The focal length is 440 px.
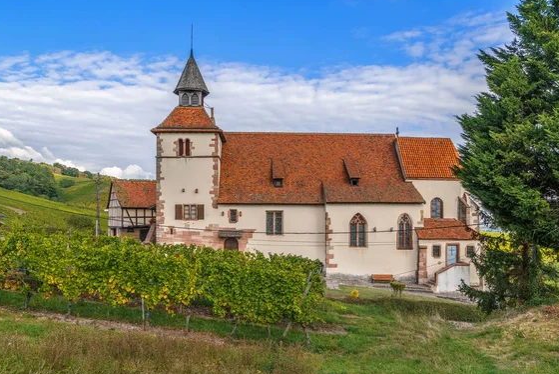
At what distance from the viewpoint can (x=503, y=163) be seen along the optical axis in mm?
16408

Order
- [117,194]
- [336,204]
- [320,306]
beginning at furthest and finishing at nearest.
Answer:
[117,194], [336,204], [320,306]

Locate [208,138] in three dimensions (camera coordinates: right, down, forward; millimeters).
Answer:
(-5345, -3624, 32776)

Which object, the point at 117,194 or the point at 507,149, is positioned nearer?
the point at 507,149

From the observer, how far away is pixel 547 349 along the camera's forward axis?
12.2 m

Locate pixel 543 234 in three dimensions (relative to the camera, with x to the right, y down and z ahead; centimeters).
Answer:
(974, 175, 1632)

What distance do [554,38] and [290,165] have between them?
69.9 feet

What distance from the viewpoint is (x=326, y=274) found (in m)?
32.5

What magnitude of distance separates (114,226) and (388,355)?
107 ft

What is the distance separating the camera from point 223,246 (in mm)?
32589

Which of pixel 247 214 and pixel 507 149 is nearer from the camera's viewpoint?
pixel 507 149

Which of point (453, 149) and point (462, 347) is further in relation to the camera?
point (453, 149)

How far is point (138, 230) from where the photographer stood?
39054 mm

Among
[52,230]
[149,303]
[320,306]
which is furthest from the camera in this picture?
[52,230]

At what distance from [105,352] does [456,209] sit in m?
30.2

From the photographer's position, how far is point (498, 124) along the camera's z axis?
1744cm

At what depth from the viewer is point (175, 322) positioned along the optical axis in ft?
54.6

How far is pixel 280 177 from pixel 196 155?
6.57 meters

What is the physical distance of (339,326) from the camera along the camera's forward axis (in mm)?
17557

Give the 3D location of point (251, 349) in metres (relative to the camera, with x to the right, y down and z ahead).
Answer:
(-0.80, 4.57, 12.36)

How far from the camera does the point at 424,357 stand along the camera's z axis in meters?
12.4

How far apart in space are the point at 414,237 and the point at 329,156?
9.03 m

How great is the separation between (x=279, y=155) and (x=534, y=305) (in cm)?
2185
